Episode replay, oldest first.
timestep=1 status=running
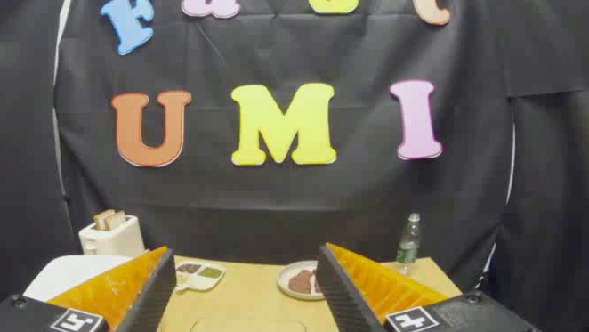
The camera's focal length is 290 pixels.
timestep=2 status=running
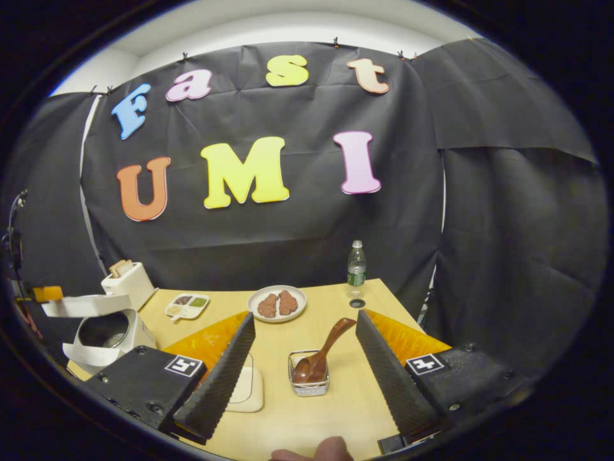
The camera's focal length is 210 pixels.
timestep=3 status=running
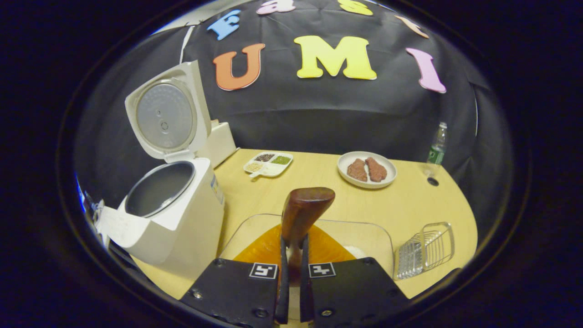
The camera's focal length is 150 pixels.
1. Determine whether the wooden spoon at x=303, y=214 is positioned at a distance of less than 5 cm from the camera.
Nope
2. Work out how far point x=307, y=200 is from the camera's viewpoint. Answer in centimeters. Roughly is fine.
8 cm
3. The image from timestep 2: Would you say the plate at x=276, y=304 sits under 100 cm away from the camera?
Yep
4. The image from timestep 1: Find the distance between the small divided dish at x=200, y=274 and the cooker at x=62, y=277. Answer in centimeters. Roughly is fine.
45 cm
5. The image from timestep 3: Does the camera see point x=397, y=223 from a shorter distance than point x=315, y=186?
Yep
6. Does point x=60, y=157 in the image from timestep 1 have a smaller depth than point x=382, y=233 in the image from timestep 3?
Nope
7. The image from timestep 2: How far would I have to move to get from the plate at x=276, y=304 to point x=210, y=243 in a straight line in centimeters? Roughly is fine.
41 cm
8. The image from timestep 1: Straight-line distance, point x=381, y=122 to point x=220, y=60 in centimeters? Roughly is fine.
63 cm
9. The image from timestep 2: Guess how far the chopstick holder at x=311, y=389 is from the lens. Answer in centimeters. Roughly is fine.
27 cm
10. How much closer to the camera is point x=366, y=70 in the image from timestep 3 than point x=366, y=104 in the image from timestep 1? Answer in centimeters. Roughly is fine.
54 cm
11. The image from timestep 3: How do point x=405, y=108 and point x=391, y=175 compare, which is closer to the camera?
Point x=391, y=175
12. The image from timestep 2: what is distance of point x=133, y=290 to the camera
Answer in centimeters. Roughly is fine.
54 cm
